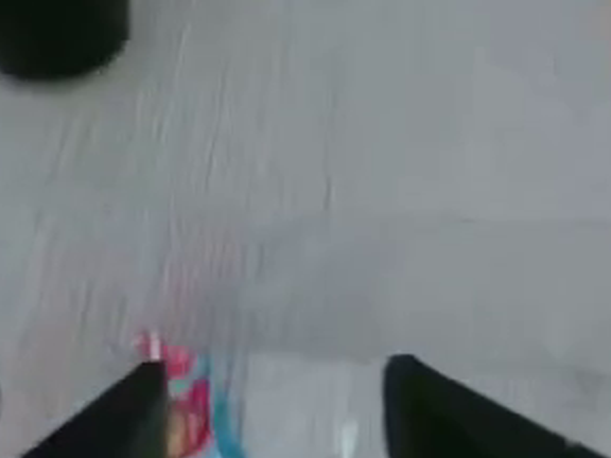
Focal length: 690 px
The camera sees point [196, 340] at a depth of 0.266 m.
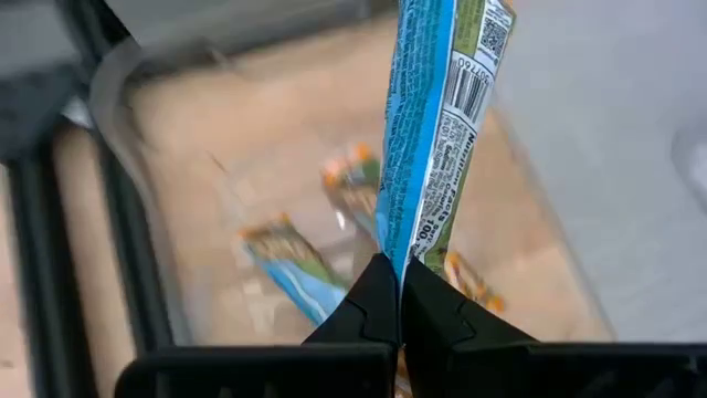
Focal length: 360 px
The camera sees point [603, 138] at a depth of 0.268 m.
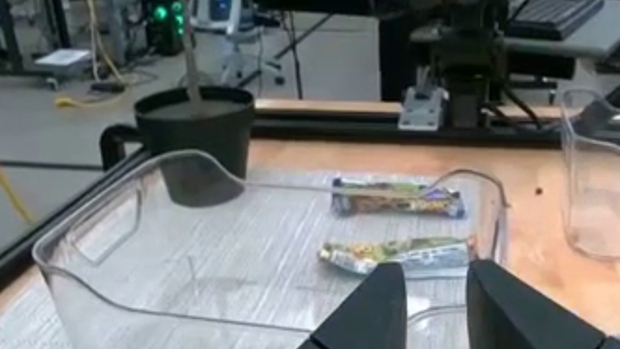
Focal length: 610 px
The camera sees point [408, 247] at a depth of 0.519 m.
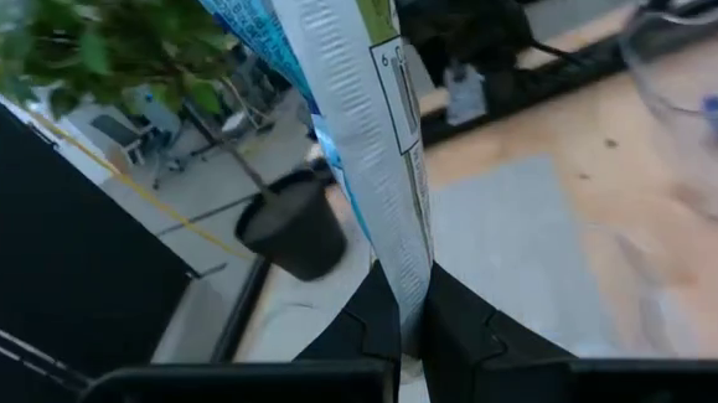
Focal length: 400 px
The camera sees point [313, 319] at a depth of 0.437 m.
